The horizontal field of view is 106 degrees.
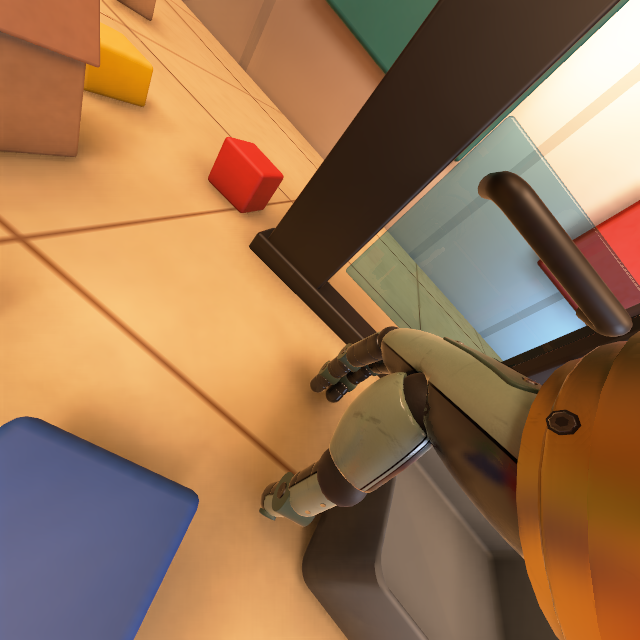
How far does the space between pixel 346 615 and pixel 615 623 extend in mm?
126

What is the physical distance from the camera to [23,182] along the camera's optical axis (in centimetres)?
13.2

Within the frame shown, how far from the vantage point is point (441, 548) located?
0.18m

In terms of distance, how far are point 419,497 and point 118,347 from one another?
23.4 centimetres

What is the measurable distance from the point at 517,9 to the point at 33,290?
276mm

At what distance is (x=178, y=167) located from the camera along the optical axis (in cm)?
23.4

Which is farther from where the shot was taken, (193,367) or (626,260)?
(626,260)

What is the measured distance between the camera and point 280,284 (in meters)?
0.24

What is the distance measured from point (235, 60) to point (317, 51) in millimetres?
267

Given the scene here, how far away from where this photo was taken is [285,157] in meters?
0.50

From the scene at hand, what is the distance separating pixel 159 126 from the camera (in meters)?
0.25

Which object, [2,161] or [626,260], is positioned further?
[626,260]

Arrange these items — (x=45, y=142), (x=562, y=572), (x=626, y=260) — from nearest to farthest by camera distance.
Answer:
(x=562, y=572)
(x=45, y=142)
(x=626, y=260)

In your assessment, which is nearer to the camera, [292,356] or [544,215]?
[544,215]

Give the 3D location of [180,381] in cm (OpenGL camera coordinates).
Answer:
(-7.4, -3.3, -12.8)

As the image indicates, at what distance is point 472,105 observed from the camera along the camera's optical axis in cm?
14.6

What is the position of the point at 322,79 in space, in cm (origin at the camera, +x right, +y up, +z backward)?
(0.7, 69.8, -69.9)

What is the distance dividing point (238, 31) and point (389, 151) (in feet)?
3.12

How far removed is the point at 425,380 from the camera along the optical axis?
0.240 ft

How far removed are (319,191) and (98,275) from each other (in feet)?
0.52

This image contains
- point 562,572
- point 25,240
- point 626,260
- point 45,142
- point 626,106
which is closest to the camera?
point 562,572

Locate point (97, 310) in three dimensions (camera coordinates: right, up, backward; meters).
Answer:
(-0.112, 0.005, -0.121)

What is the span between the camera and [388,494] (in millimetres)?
114
